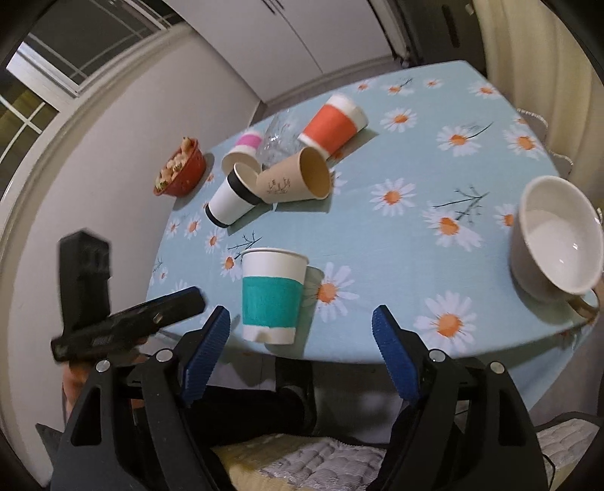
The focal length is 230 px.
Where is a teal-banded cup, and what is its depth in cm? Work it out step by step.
Location: (273, 273)
Edges: (261, 342), (276, 248)
Apparent size = sqrt((276 - 261)^2 + (342 - 248)^2) = 95 px
Physical size ≈ 9.1 cm
Depth = focal length * physical size / apparent size = 230 * 9.1 / 95 = 22.0 cm
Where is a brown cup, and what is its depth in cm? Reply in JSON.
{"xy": [298, 178], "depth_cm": 26.0}
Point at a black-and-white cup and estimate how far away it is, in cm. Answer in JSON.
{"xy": [236, 196], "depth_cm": 32.6}
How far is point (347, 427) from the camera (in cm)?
50.0
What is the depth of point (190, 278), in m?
0.398
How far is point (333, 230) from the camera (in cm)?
27.6
